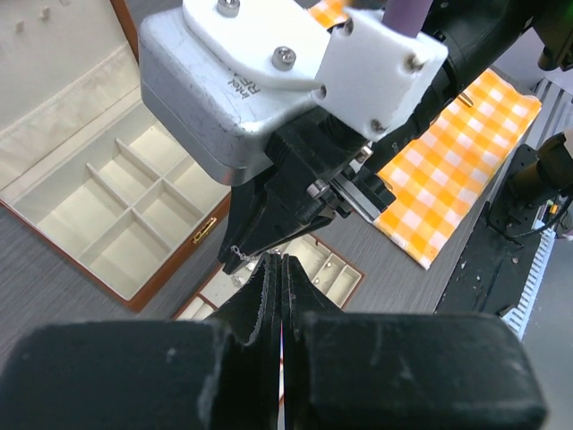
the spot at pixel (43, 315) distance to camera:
15.3 in.
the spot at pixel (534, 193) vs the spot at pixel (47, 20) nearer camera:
The spot at pixel (47, 20).
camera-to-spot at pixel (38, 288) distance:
15.7 in.
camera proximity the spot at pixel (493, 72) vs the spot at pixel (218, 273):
The spot at pixel (218, 273).
